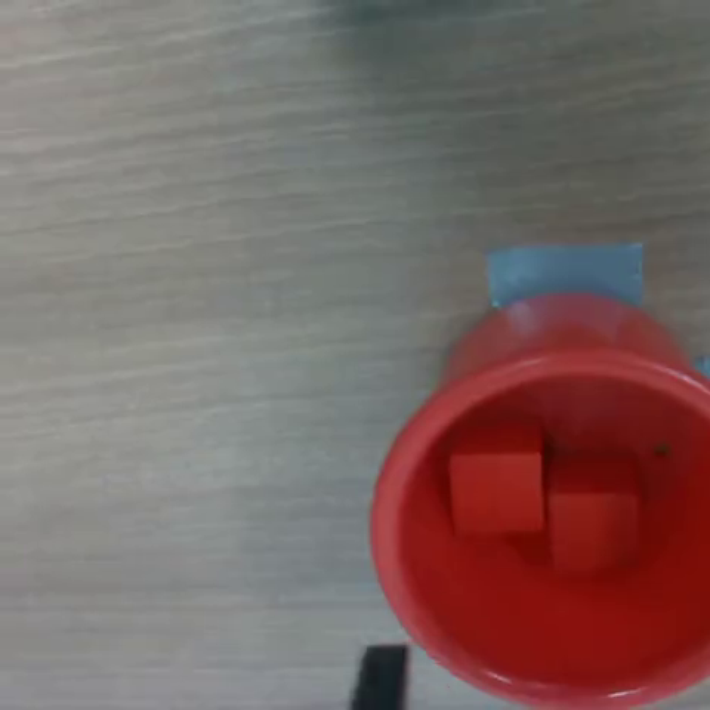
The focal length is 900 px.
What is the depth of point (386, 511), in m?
0.204
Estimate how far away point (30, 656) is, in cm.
32.0
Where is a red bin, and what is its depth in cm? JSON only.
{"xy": [580, 363], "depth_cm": 19.0}
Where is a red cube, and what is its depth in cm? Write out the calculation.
Position in the image: (494, 457)
Opposite edges: (497, 422), (497, 533)
Size in pixels = 533 - 422 = 111 px
Real size ≈ 3.2 cm
Distance from the camera = focal length · real size / size in pixels = 900 · 3.2 / 111 = 25.9 cm
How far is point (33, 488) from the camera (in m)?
0.295
